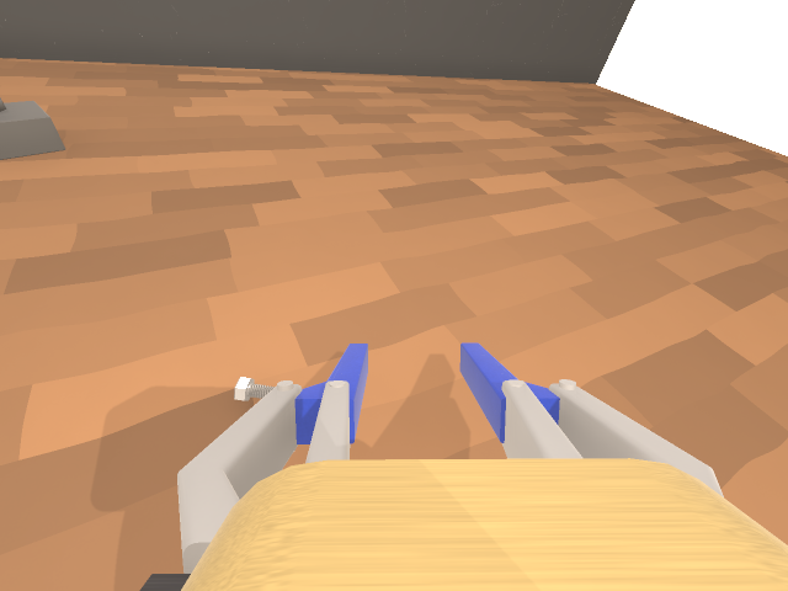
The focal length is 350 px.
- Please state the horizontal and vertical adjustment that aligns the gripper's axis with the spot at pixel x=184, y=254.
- left: 5.4 in, up: 1.8 in
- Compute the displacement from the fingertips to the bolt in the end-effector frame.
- left: 2.8 in, down: 0.4 in, back: 0.4 in
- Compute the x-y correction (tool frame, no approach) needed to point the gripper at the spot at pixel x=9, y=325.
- left: 7.4 in, up: 0.5 in
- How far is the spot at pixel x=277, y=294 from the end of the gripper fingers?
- 3.6 in
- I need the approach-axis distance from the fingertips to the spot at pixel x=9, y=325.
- 0.3 in
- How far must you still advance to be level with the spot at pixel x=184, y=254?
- 2.5 in
